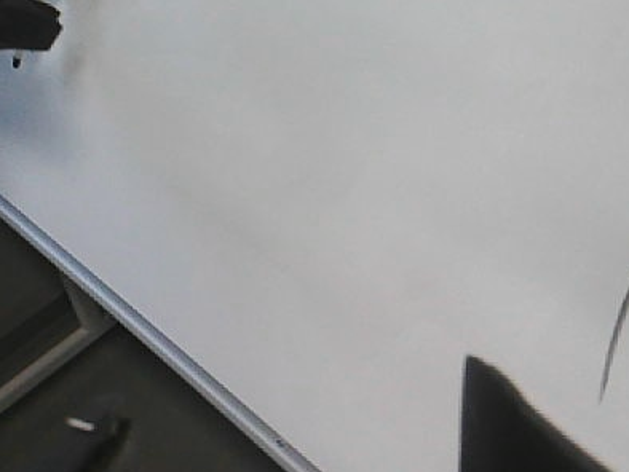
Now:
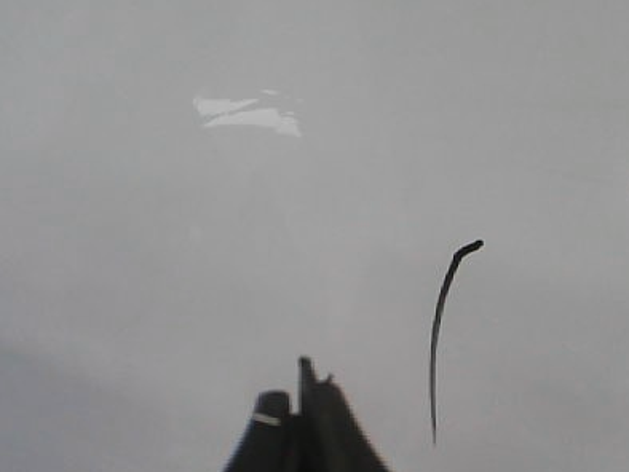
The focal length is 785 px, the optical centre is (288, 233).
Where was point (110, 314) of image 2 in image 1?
[273, 171]
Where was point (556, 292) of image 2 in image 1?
out of view
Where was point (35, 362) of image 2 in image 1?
[194, 199]
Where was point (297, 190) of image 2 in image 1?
[504, 82]
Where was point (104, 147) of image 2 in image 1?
out of view
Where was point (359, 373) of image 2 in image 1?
[533, 303]
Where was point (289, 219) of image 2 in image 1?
[487, 114]
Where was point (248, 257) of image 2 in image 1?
[430, 146]
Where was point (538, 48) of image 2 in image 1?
out of view
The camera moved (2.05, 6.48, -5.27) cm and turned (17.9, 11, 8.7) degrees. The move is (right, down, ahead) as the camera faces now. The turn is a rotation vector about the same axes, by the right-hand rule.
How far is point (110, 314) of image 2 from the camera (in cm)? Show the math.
In image 1: (273, 171)
Lens distortion: small
Without the rotation = (273, 171) rotated by (-17.9, -11, -8.7) degrees = (126, 436)
Disparity in y = 436 − 314 = 122 px
Pixels from centre = 436 − 233 = 203 px
Depth = (focal length × move down − pixels from centre × move ahead) ÷ disparity = (785 × 6.48 − 203 × (-5.27)) ÷ 122 = (5086.8 − (-1069.81)) ÷ 122 = 6156.61 ÷ 122 = 50.5 cm
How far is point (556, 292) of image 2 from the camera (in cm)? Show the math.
In image 1: out of view, so can't triangulate
Depth ≈ 38.4 cm
